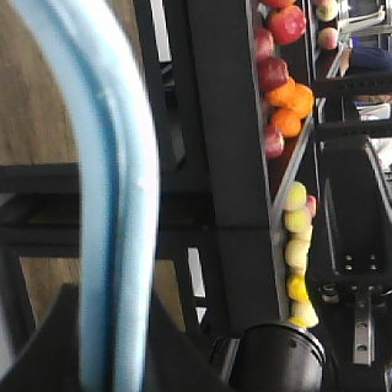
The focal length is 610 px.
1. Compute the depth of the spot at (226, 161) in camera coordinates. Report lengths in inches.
About 43.3 in.
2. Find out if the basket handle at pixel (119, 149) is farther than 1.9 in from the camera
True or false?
True.
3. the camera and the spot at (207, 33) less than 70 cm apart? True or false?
False.
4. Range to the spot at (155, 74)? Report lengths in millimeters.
About 1153 mm.
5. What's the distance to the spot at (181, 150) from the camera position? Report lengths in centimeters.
About 120.1 cm.
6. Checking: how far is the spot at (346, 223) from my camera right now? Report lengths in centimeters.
About 34.6 cm.
